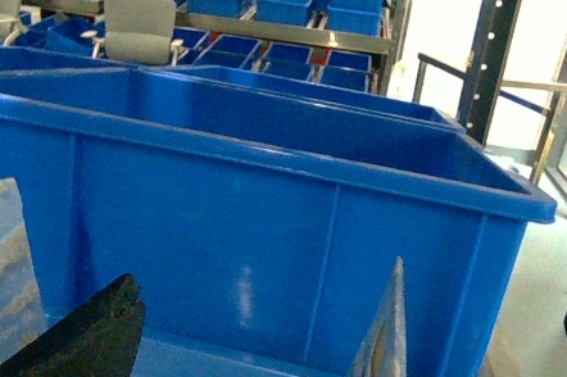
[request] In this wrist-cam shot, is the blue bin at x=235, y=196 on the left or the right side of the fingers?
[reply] Should be left.
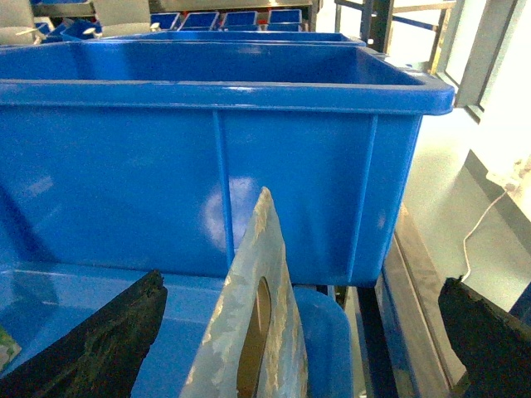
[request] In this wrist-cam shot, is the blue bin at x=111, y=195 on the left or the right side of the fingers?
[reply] Should be left.
